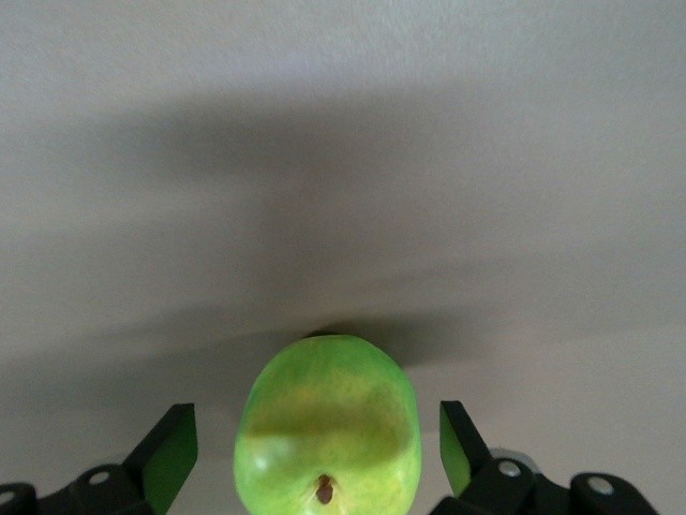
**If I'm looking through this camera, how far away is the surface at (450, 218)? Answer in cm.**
Around 17.2 cm.

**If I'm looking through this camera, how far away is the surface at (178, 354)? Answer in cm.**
Around 20.6 cm.

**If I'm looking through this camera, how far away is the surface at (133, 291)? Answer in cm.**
Around 18.9 cm.

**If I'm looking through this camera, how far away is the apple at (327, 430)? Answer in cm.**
Around 15.1 cm.

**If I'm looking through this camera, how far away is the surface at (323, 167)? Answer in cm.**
Around 16.3 cm.

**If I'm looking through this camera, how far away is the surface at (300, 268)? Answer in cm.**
Around 18.4 cm.

